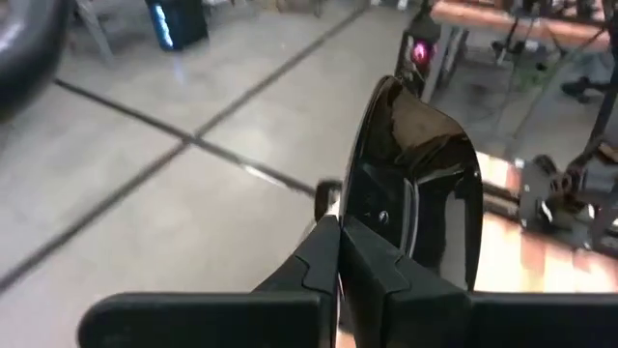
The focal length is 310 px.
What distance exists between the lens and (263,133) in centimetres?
229.6

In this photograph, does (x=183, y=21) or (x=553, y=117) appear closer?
(x=553, y=117)

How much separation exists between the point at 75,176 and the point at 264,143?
1.23 m

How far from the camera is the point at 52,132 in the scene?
2319 mm

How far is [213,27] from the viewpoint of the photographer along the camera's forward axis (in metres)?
3.74

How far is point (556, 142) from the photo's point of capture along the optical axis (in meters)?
2.17

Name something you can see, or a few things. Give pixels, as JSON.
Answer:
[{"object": "plate", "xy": [417, 174]}]

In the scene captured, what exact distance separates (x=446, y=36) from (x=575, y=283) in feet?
5.05

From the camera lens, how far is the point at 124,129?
7.731 feet

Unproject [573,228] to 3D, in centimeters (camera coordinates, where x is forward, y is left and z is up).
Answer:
(58.6, -49.7, -9.7)

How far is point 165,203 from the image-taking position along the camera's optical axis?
183.0cm

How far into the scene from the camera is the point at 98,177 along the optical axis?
199.0 centimetres

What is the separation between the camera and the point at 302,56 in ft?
10.51

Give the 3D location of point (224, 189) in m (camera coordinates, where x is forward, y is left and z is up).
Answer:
(1.901, 0.526, -0.077)

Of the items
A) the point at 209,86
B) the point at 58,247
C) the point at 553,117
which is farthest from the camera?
the point at 209,86

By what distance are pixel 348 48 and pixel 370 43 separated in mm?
308

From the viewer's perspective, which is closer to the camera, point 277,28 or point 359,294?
point 359,294

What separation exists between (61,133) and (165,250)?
1.50 metres
